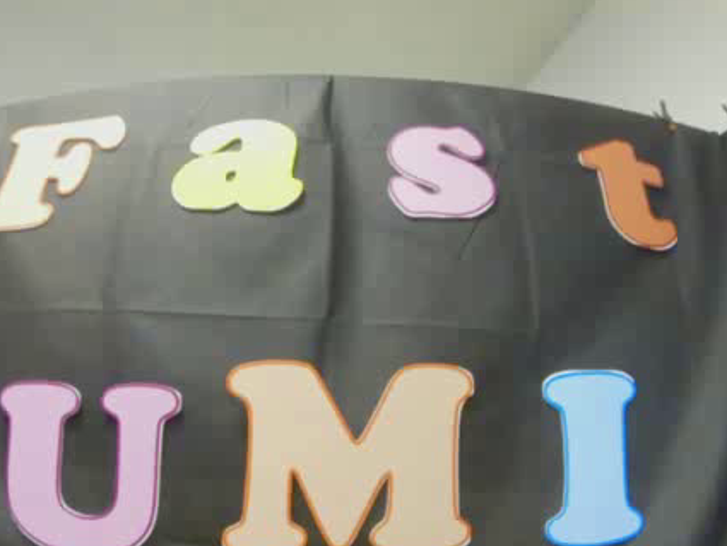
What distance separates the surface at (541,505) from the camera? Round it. 67 cm.
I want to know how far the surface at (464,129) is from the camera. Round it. 94 cm.
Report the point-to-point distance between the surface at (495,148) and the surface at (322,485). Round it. 67 cm.
